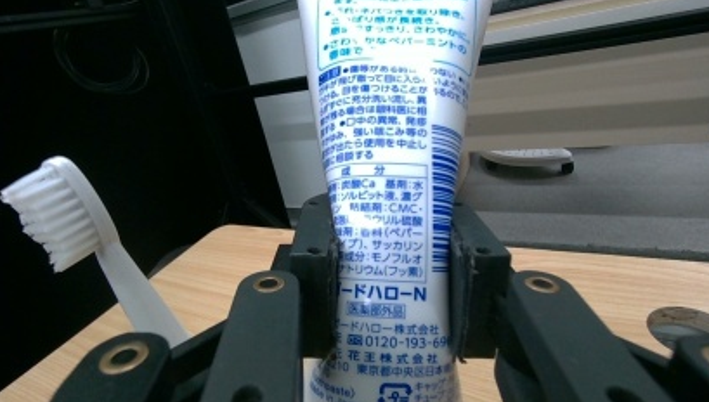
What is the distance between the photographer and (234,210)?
58.27 inches

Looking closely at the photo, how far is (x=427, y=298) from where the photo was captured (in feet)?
0.276

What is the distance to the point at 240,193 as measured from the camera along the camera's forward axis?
4.763 ft

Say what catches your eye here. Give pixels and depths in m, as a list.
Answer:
- flat white printed tube (385, 167): 0.085 m

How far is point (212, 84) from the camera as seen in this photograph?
4.350 feet

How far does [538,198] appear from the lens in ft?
4.851

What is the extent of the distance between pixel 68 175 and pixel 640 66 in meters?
1.273

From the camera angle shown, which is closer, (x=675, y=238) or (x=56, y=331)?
(x=56, y=331)

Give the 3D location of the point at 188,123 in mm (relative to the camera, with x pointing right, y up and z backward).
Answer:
(-599, 278, -1342)

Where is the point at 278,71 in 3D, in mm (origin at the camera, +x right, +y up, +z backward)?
(-293, 496, -1440)

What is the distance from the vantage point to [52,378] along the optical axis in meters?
0.356

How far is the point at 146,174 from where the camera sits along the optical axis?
1.271 m

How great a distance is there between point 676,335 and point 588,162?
63.67 inches

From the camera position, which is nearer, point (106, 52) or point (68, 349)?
point (68, 349)

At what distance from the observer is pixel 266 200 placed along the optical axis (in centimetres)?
151.1

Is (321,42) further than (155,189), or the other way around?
(155,189)

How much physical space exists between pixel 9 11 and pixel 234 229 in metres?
0.976
